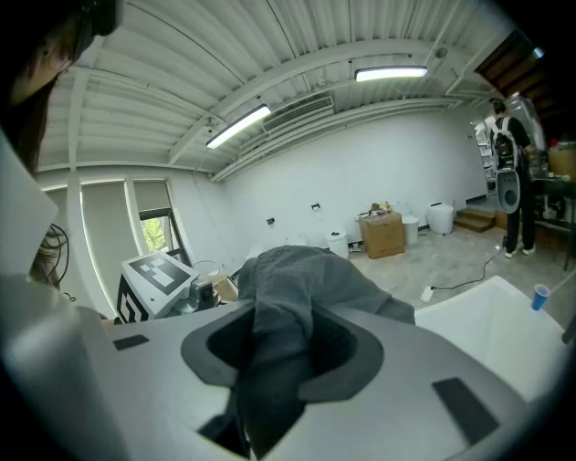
What's the depth to point (382, 236)?
=> 1.88 meters
How far off is point (317, 151) from whoever took this picture?
=> 2.66 meters
Tell me the distance between the camera and point (263, 214).
=> 3.35 meters
Looking at this photo, is point (191, 158) or point (223, 246) farther from where the picture was taken?
=> point (223, 246)
So how far away from us is point (215, 231) in this picture?
=> 3.00 meters
From where this photo was taken, how far away is point (307, 193)?
=> 2.91 meters
